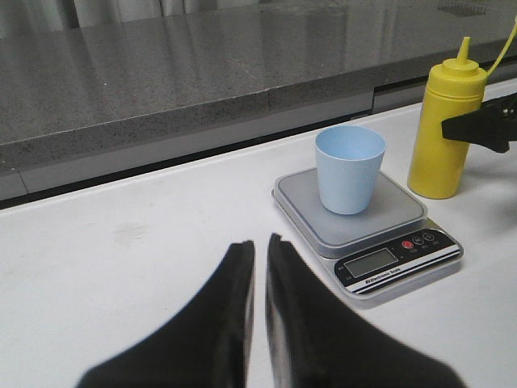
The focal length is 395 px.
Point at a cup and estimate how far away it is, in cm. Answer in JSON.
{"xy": [349, 169], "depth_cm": 40.4}
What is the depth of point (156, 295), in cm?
42.0
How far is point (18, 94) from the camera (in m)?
0.66
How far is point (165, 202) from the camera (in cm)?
55.4
